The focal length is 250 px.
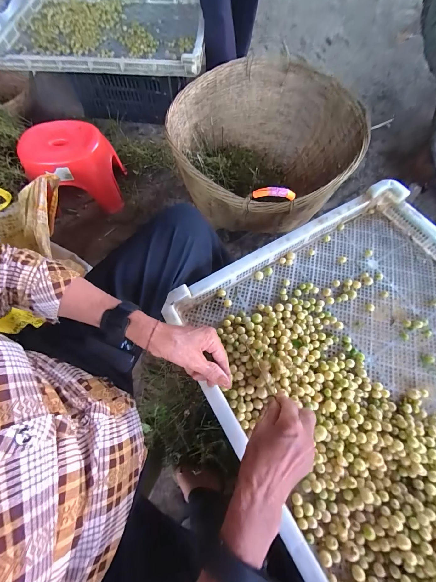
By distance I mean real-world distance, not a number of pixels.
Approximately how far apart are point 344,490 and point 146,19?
167.9 cm

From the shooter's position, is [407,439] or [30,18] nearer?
[407,439]

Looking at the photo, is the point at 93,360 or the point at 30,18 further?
the point at 30,18

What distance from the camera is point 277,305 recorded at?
498 millimetres

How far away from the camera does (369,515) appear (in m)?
0.38

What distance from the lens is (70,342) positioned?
35.2 centimetres

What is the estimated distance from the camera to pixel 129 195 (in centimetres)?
100.8

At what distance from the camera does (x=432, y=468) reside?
403 millimetres

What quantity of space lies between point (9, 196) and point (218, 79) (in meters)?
0.79

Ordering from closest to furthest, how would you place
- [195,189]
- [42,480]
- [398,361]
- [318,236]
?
[42,480], [398,361], [318,236], [195,189]

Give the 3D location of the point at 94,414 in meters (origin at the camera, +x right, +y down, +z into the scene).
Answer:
(-0.141, 0.140, 0.283)

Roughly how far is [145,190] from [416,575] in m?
1.20

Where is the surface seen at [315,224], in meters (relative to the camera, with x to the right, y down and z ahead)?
(0.212, -0.145, 0.543)

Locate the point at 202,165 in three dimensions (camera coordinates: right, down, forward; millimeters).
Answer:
(-55, -439, 856)

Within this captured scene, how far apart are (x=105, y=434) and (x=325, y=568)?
355 millimetres

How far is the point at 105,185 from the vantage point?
895mm

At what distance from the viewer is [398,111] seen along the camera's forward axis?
1.42m

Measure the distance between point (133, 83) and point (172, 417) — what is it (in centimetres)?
128.3

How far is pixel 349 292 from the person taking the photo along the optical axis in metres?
0.52

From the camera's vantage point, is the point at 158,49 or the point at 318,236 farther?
the point at 158,49

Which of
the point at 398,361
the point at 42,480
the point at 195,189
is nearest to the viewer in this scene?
the point at 42,480

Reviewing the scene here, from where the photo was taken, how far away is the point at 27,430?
0.20m

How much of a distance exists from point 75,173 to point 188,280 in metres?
0.69
